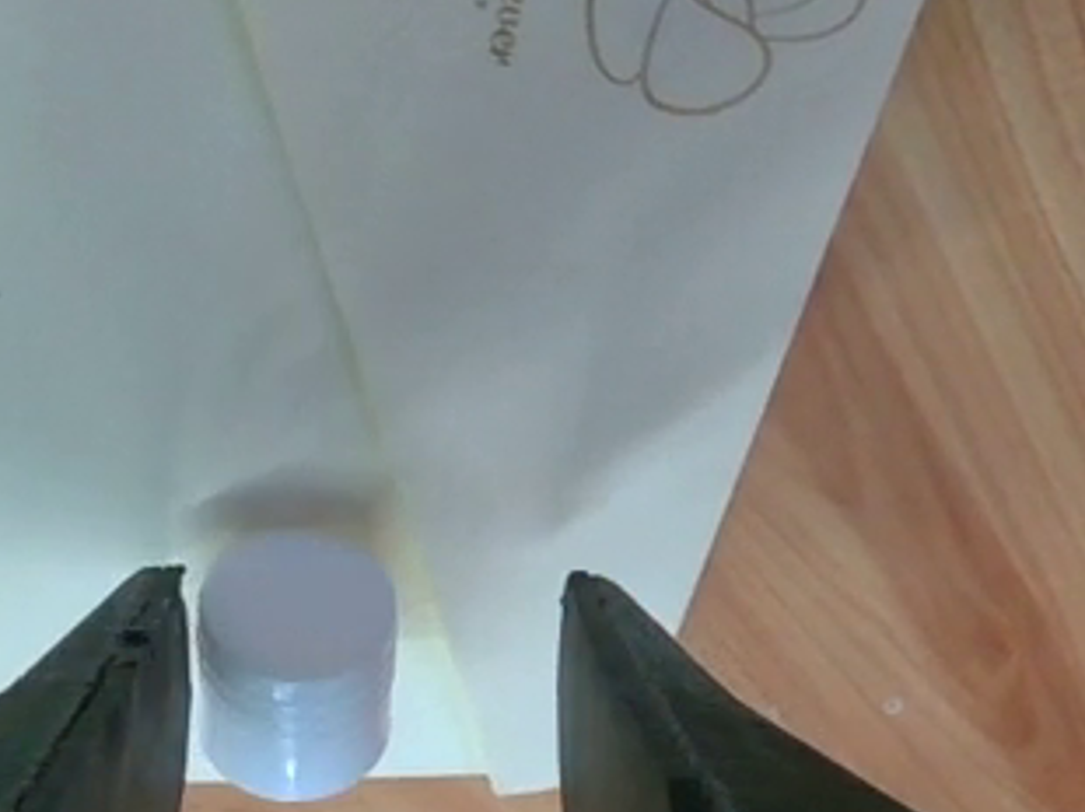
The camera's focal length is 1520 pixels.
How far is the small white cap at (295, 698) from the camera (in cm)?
16.1
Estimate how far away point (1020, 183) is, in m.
0.14
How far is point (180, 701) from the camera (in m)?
0.13
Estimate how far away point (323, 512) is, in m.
0.16
